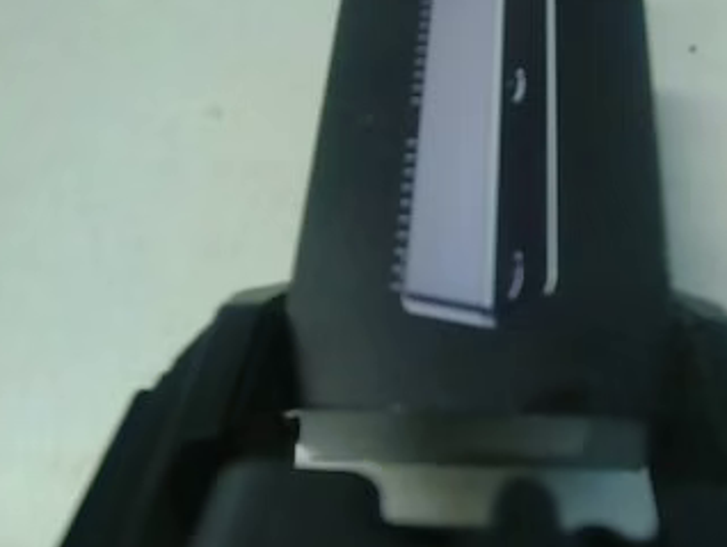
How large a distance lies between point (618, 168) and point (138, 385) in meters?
0.101

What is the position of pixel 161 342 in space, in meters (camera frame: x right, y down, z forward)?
(-0.041, 0.015, 0.146)

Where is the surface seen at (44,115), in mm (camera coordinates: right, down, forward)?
(-76, -37, 184)

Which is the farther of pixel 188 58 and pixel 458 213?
pixel 188 58

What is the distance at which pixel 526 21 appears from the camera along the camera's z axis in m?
0.121

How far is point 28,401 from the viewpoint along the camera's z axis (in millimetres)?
143

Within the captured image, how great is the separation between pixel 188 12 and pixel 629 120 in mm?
134

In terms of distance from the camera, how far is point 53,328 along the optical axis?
0.497 ft

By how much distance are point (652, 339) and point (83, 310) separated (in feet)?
0.384

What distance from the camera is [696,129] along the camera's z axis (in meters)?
0.162

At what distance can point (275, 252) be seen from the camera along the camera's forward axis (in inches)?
6.10

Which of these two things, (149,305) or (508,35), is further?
(149,305)

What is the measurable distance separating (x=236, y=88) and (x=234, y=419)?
0.121m

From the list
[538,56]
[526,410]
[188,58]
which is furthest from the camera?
[188,58]

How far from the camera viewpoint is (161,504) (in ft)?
0.233

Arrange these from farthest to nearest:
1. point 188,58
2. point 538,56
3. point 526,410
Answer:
1. point 188,58
2. point 538,56
3. point 526,410

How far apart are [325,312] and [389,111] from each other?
0.123 ft

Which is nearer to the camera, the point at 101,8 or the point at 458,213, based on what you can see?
the point at 458,213

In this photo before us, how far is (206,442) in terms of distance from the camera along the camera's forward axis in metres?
0.077

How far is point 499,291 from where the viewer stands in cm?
9.8

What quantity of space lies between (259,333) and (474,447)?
1.37 inches

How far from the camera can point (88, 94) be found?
0.186 m

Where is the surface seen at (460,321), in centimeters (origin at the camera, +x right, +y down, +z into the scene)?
(1.4, 0.7, 9.7)
